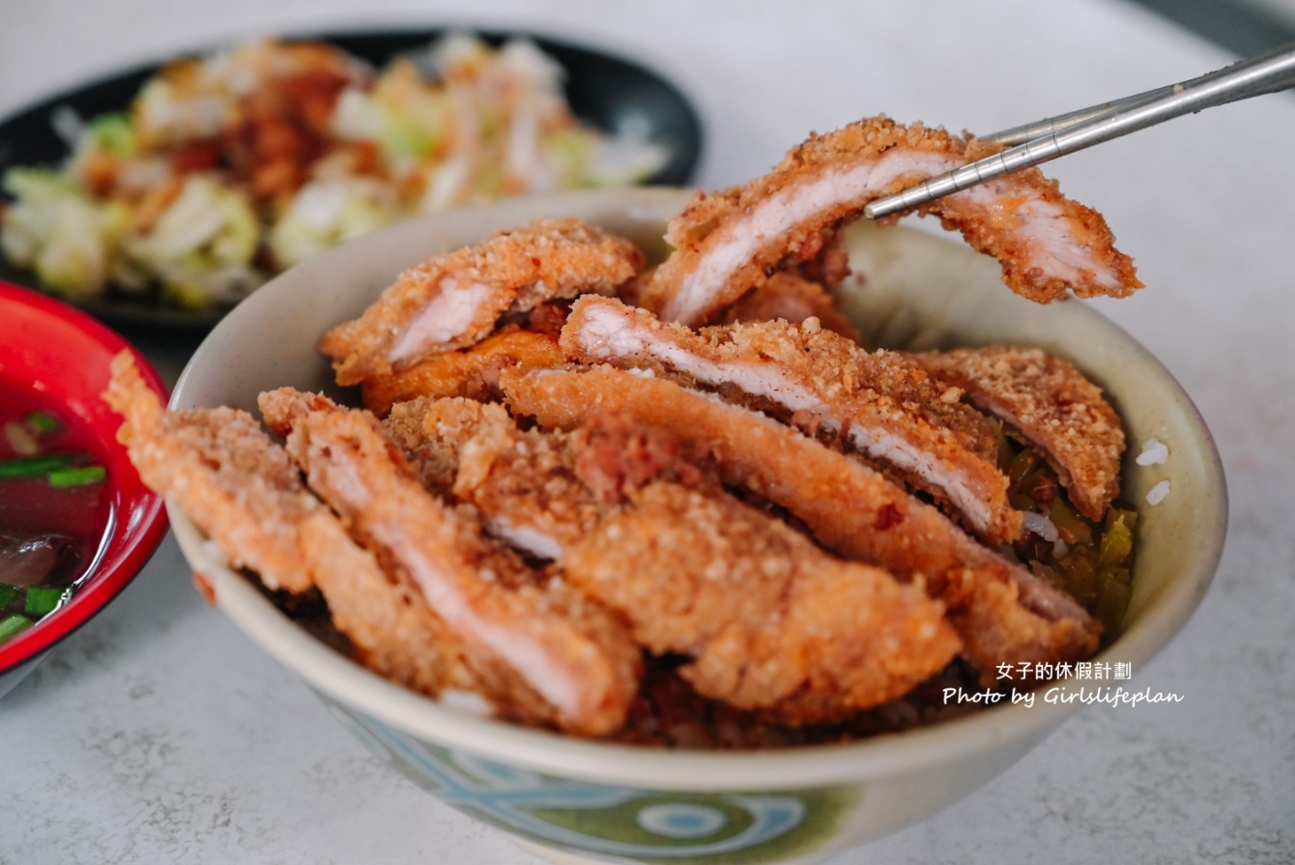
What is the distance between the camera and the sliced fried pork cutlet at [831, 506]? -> Its depth is about 0.234 m.
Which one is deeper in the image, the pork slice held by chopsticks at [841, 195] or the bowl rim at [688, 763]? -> It's the pork slice held by chopsticks.
